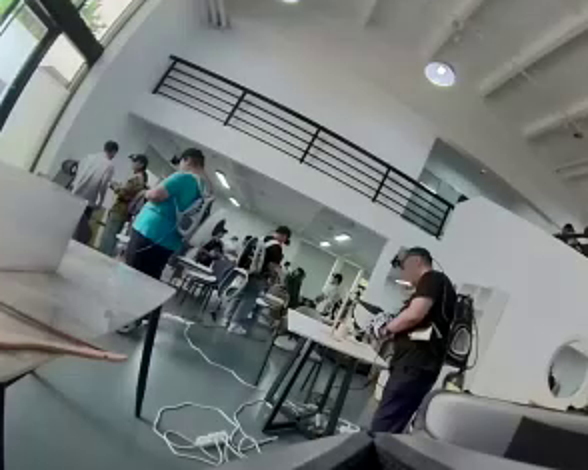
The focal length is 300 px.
The camera is separated from point (x=155, y=87) by 5.4 m.
Point (x=545, y=41) is at a depth of 3.7 m.
From the viewpoint of this photo, point (x=433, y=129) is 5.8 m away.
The range from the camera to point (x=449, y=267) is 4.7 m.
The distance separating point (x=545, y=41) and point (x=377, y=17) is roughly 3.1 m.
The estimated depth of point (x=561, y=107) from the camera is 4.7 m.
